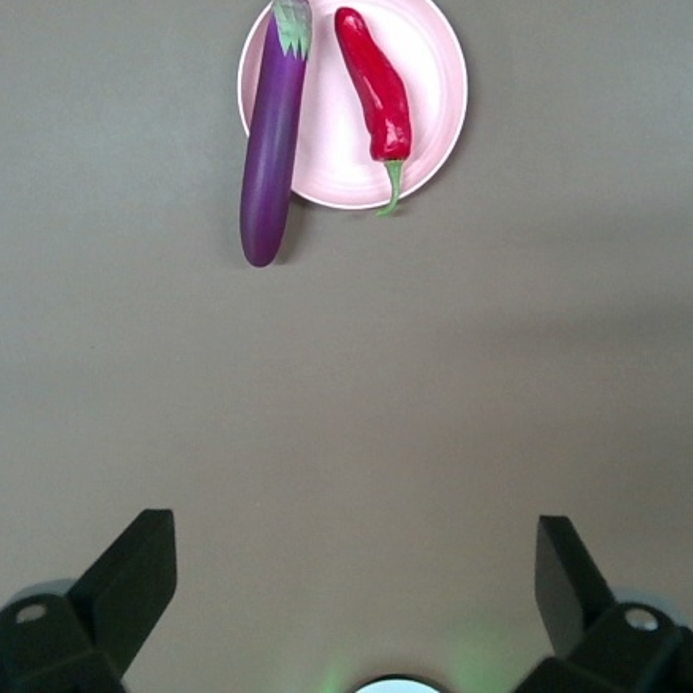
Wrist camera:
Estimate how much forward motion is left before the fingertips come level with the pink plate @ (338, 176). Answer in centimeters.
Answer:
about 41.3 cm
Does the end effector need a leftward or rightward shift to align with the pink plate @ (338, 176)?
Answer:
left
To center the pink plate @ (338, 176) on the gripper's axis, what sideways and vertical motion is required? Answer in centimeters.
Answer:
left 4.2 cm, up 15.7 cm
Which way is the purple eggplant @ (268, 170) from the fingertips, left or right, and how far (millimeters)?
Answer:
left 95 mm
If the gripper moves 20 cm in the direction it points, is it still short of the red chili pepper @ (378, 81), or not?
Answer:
yep
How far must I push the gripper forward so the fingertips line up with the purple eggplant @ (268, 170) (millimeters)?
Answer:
about 357 mm
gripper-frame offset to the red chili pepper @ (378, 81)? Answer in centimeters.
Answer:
left 0.4 cm, up 22.8 cm, forward 36.7 cm
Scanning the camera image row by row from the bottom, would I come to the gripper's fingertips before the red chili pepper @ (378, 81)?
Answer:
yep
